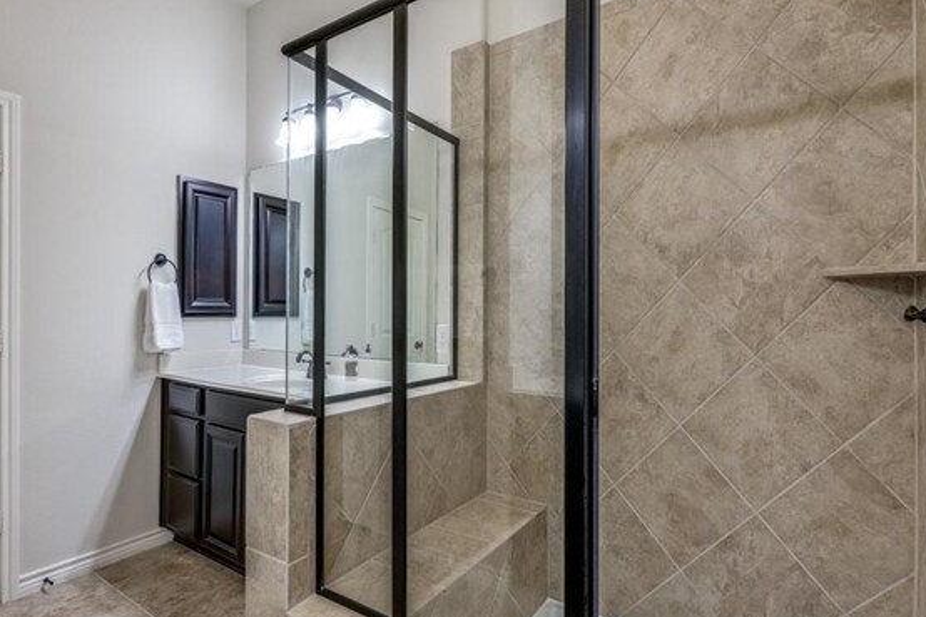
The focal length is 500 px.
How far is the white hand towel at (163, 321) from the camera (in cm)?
249.4
